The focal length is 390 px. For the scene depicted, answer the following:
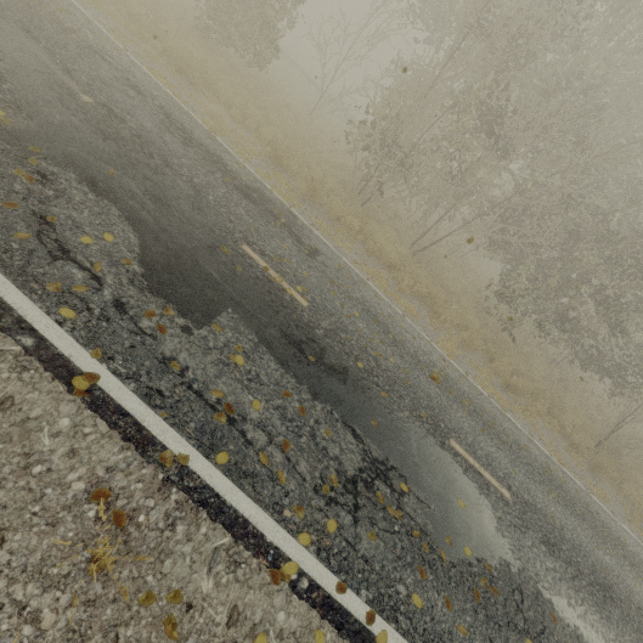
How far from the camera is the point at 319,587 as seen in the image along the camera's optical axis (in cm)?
360

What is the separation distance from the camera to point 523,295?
14.1 meters

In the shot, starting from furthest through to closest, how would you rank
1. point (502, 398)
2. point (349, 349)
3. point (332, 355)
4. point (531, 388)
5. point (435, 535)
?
point (531, 388)
point (502, 398)
point (349, 349)
point (332, 355)
point (435, 535)

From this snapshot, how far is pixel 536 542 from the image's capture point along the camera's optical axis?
21.6 ft

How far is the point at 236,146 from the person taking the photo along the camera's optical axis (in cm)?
1061

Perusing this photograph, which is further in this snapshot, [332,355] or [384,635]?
[332,355]

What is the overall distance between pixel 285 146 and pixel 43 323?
9.89m

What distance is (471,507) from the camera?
235 inches

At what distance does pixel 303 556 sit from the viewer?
145 inches

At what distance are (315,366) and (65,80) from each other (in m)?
6.27

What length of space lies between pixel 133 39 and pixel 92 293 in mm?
10555

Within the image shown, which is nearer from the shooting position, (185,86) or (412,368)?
(412,368)

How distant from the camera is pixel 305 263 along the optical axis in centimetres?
794

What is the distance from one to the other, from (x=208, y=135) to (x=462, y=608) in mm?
10173

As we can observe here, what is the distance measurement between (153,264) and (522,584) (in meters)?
6.70

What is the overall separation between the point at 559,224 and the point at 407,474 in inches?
512

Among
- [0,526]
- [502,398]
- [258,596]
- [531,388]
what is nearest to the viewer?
[0,526]

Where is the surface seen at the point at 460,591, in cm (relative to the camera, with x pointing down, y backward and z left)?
(324, -469, -166)

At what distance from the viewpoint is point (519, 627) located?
4958mm

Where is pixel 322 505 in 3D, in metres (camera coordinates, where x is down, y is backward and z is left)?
(1.99, -4.19, -0.01)

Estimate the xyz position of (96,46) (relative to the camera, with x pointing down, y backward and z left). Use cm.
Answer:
(-593, -831, 487)

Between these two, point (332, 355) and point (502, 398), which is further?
point (502, 398)

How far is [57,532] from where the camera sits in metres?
2.69
